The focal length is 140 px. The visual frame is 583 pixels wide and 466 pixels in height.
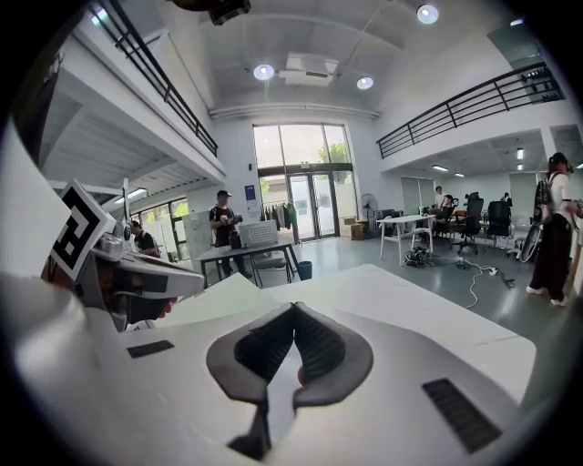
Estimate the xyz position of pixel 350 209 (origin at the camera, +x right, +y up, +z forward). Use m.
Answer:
(2.275, 1.000, 5.355)

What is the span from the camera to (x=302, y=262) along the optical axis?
2222mm

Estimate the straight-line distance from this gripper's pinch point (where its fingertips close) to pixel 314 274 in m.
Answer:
2.607

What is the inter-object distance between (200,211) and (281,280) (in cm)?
378.1

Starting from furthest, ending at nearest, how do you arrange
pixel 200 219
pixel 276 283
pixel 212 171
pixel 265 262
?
pixel 200 219 → pixel 212 171 → pixel 276 283 → pixel 265 262

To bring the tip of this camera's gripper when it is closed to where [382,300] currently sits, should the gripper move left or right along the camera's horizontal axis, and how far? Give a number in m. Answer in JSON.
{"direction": "right", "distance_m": 0.299}

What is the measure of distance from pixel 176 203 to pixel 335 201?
19.980ft

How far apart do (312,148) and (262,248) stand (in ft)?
15.735

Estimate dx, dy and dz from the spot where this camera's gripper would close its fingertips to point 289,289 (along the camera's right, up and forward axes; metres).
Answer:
(-0.015, -0.182, 0.453)

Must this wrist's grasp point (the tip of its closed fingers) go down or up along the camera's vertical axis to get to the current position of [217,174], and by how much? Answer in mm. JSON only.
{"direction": "up", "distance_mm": 1817}

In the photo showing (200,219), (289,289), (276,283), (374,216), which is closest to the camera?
(289,289)

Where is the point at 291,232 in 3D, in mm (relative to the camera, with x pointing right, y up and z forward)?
(-88, 62, 4966)

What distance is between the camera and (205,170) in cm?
285.8

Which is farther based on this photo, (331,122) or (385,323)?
(331,122)

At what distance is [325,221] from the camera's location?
5284 mm

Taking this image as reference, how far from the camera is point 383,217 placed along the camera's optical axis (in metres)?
4.571

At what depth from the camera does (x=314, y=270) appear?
2750 mm

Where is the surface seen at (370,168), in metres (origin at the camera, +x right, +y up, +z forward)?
(3.118, 2.697, 4.952)

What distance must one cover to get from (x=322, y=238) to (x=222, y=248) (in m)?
4.038

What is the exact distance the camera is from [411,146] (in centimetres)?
340.7

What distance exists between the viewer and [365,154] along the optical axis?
4.856m

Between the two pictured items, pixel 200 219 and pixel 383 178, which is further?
pixel 383 178

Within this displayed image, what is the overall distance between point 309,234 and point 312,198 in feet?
4.435

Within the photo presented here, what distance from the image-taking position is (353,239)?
4528 millimetres

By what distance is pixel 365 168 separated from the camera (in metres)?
4.922

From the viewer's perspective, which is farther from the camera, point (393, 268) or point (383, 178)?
point (383, 178)

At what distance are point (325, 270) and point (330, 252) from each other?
3.686 ft
